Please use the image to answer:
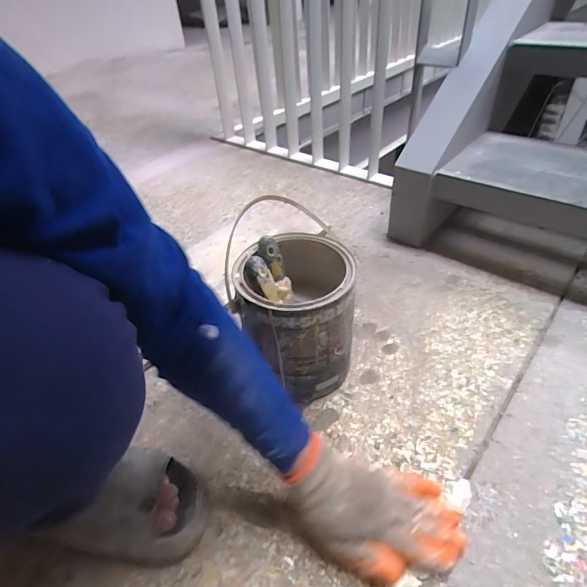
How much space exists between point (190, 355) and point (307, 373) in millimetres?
224

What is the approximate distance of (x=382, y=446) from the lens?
53.6 cm

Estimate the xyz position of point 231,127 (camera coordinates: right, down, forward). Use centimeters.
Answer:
(-23.2, -61.8, 148.4)

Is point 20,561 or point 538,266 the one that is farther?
point 538,266

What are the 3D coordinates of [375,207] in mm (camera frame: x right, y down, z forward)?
(207, -216, 1005)

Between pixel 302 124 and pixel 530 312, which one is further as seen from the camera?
pixel 302 124

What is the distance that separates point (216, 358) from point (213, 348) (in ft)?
0.03

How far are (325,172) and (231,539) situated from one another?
968 mm

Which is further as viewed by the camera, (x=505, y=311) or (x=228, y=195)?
(x=228, y=195)

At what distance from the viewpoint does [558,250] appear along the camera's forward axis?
2.641 ft

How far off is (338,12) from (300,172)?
83.3 centimetres

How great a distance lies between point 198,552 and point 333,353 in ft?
0.93

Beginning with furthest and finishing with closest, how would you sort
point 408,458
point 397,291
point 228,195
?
point 228,195 → point 397,291 → point 408,458

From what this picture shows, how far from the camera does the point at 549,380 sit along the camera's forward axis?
59.3 cm

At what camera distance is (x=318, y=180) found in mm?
1130

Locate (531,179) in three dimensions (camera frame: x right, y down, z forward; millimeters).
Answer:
(428, -205, 717)

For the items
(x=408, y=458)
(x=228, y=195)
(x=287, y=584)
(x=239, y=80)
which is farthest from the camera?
(x=239, y=80)

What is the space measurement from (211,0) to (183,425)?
130.1cm

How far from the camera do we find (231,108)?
1480 millimetres

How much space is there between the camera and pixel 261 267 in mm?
545

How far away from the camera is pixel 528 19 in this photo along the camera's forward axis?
2.541ft

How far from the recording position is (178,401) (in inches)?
24.01

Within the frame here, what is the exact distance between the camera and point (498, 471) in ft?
1.64
